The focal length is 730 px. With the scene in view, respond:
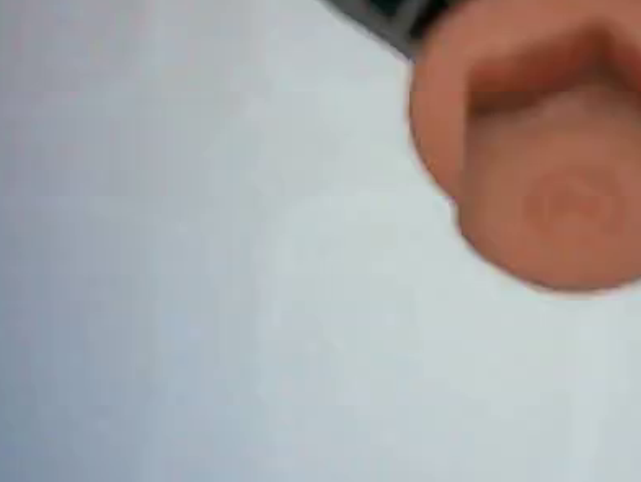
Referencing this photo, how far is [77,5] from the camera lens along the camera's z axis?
0.276 m

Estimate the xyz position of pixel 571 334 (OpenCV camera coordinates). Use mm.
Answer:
(90, 34, 258)

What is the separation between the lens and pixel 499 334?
0.861 ft

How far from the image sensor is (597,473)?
0.261 metres

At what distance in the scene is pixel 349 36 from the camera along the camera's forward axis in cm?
26.2

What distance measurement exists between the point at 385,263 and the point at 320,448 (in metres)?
0.074

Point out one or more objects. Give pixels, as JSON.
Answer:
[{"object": "clamped copper-coloured hex-head bolt", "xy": [586, 133]}]

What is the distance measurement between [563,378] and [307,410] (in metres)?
0.095

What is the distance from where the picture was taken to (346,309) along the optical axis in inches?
10.66

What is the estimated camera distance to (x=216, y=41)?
0.270 metres

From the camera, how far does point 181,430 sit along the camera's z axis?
11.19 inches

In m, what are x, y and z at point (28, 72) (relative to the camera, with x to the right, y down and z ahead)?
(-0.105, -0.061, 0.281)

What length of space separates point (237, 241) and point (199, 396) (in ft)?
0.198

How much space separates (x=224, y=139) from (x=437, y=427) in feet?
0.430

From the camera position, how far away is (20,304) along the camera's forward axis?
0.289m
